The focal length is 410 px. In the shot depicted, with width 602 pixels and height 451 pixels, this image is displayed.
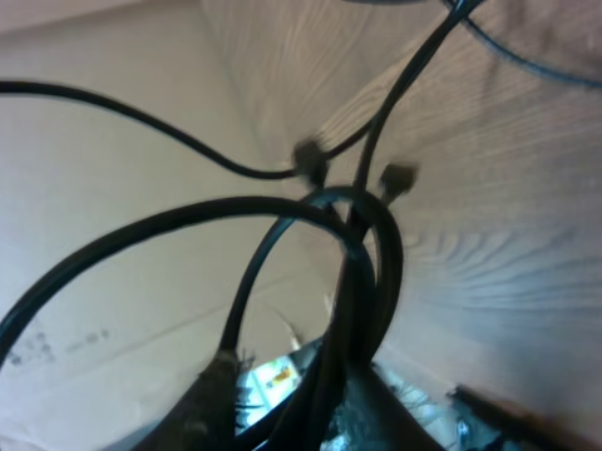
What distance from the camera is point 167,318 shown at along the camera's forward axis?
2.706 ft

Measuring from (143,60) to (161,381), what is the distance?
658mm

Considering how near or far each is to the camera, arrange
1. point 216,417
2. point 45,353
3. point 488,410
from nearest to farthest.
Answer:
point 216,417
point 488,410
point 45,353

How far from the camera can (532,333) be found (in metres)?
0.34

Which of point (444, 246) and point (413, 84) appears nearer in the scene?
point (413, 84)

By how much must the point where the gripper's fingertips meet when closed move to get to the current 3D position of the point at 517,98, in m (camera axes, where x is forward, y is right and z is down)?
(0.157, 0.136, -0.114)

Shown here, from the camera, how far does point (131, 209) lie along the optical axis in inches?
32.22

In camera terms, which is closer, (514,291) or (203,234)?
(514,291)

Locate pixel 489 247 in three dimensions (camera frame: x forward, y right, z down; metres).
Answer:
(0.338, 0.157, 0.018)

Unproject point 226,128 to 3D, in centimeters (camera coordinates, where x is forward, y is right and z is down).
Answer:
(87.4, -16.1, -20.9)

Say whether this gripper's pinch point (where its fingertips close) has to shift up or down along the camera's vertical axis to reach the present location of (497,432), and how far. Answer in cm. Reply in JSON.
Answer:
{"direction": "down", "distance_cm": 17.2}

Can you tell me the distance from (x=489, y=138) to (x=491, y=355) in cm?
23.3

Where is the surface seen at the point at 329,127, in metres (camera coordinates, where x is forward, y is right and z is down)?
(0.529, 0.037, -0.128)

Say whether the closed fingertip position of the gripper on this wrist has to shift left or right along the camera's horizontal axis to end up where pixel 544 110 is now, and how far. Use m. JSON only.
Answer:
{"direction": "right", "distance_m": 0.145}

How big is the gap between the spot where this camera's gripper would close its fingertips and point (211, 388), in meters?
0.03

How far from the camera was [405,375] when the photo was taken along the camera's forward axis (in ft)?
2.19

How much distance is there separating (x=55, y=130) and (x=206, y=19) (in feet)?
1.27

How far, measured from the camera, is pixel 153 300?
82.0 centimetres

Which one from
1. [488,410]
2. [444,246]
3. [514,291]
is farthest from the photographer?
[488,410]

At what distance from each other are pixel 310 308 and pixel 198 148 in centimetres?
42.0

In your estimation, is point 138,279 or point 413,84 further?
point 138,279

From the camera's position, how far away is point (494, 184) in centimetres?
30.2

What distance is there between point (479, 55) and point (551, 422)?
32.1cm

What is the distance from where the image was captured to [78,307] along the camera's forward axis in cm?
78.6

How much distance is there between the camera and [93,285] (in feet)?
2.61

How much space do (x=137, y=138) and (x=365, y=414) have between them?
33.64 inches

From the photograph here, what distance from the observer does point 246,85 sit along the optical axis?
80.9cm
